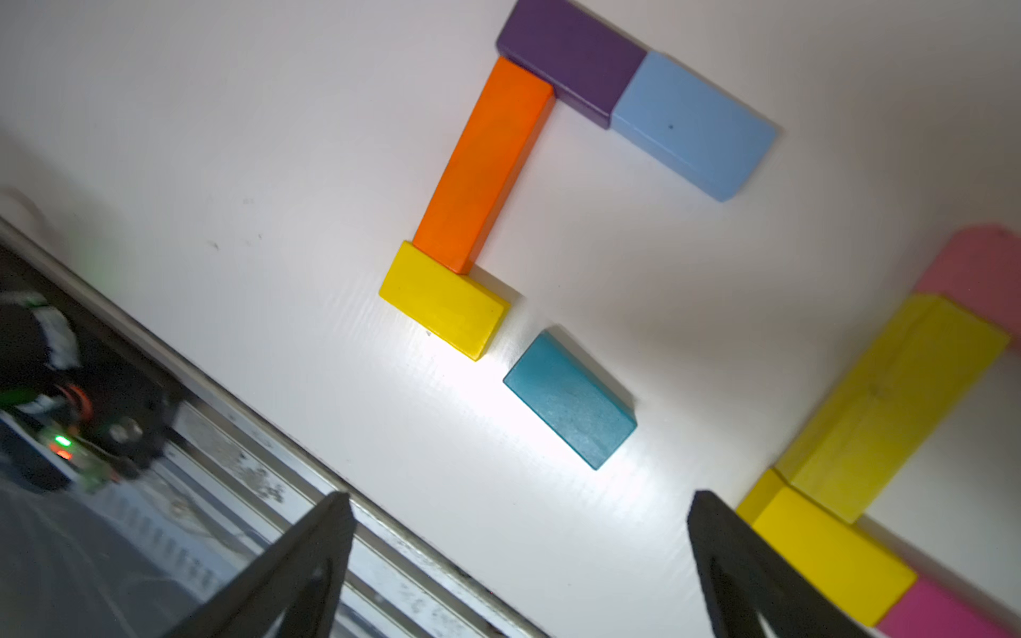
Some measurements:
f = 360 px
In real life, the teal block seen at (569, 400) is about 2.3 in long.
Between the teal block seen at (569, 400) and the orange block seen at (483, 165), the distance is 4.3 in.
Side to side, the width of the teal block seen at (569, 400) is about 1.2 in.
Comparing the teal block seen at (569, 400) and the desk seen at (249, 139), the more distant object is the desk.
